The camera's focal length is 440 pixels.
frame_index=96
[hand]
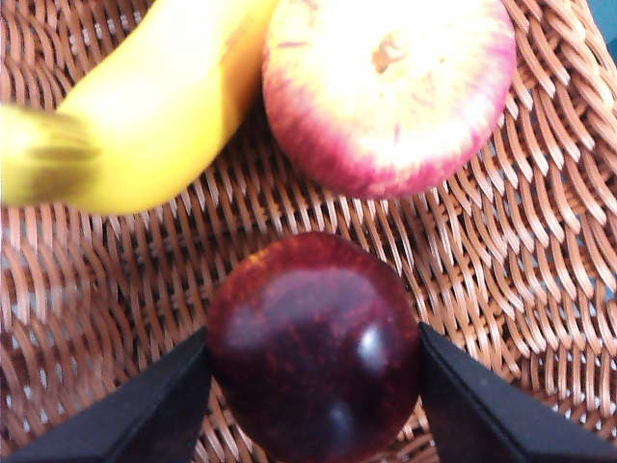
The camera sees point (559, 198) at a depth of 14 centimeters.
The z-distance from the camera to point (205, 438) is 16 centimeters.
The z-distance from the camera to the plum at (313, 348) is 9 centimeters.
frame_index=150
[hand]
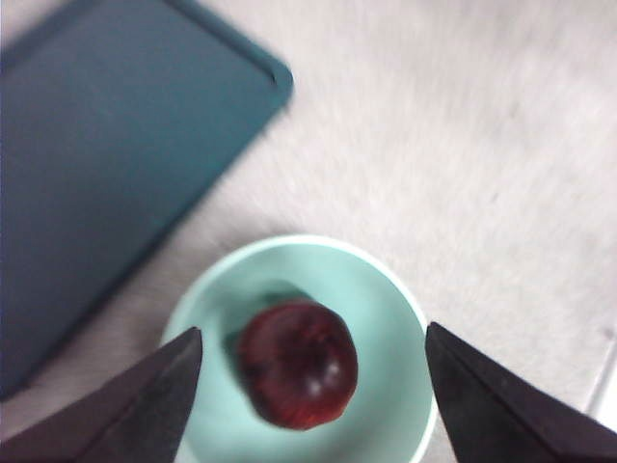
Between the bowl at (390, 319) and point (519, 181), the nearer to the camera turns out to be the bowl at (390, 319).
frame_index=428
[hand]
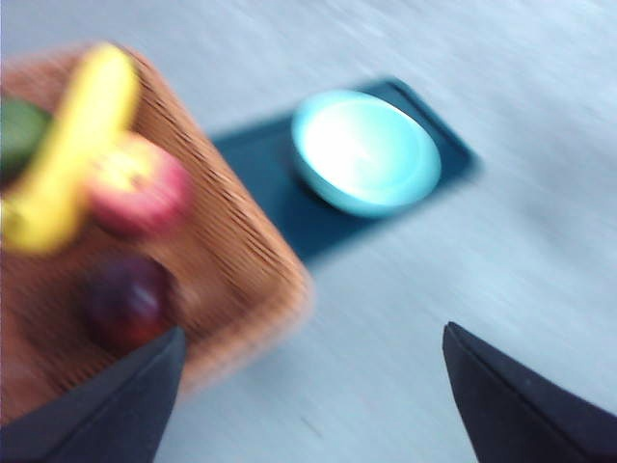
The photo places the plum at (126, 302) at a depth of 26 centimeters.
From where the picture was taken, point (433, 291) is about 39 centimeters away.
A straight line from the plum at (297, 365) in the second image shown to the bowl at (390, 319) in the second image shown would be 6 centimeters long.
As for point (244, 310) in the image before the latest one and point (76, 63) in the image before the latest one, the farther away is point (76, 63) in the image before the latest one.
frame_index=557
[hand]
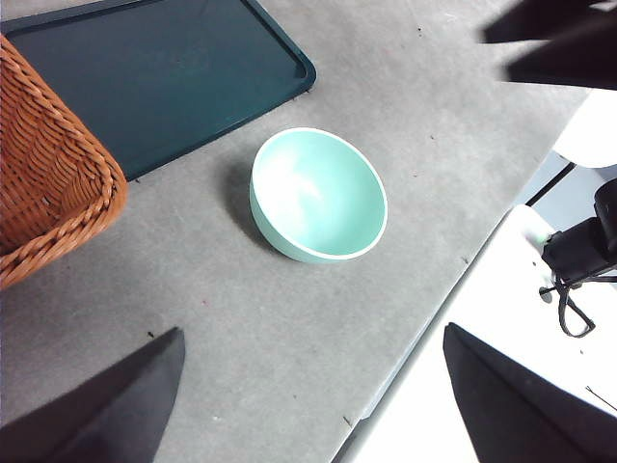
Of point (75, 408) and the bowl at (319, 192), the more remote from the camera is the bowl at (319, 192).
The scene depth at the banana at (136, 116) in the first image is 10 centimeters.
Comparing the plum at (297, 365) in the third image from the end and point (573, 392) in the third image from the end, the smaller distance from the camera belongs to the plum at (297, 365) in the third image from the end.
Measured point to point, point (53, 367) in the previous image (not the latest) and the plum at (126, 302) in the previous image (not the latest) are 8 centimeters apart.
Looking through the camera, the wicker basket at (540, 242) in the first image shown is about 15 centimeters away.
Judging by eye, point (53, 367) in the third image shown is 28 centimeters from the camera.
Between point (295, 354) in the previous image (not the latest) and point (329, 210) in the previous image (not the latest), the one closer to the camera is point (295, 354) in the previous image (not the latest).
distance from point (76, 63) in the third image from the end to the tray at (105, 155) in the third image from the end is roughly 7 centimeters
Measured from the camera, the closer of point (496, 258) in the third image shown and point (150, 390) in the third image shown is point (150, 390) in the third image shown.
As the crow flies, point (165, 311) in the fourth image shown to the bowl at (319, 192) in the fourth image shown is 18 centimeters.
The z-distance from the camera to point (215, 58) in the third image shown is 48 centimeters.
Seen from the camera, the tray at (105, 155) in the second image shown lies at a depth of 27 centimeters.
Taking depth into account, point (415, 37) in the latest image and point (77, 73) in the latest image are 44 centimeters apart.
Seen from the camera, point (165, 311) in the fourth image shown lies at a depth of 31 centimeters.
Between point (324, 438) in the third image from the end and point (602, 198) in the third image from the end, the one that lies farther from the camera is point (602, 198) in the third image from the end.
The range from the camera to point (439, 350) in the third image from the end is 11 centimeters.
